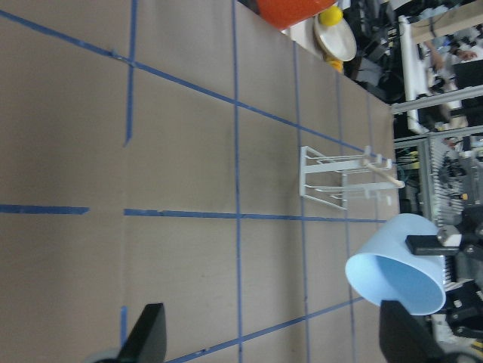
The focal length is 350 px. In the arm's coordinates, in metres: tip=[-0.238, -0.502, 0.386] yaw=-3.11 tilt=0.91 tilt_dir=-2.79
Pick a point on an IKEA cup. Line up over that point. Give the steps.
IKEA cup: at (403, 281)
Where the gripper would land: left of the image
Gap right in the image ≈ 0.327 m
Gap up in the image ≈ -0.028 m
Image right, in the arm's axes = (cos(yaw), sin(yaw)) = (cos(-3.11), sin(-3.11)) = (-1.000, -0.032)
Image up, in the arm's axes = (-sin(yaw), cos(yaw)) = (0.032, -1.000)
Move = gap right * image right + gap up * image up = 0.327 * (-1.000, -0.032) + (-0.028) * (0.032, -1.000) = (-0.328, 0.018) m
Goal = tip + move = (-0.238, -0.502) + (-0.328, 0.018) = (-0.566, -0.484) m
Length of the move = sqrt((-0.328)^2 + 0.018^2) = 0.328 m
Already lined up (within 0.02 m)? 0.328 >= 0.02, so no
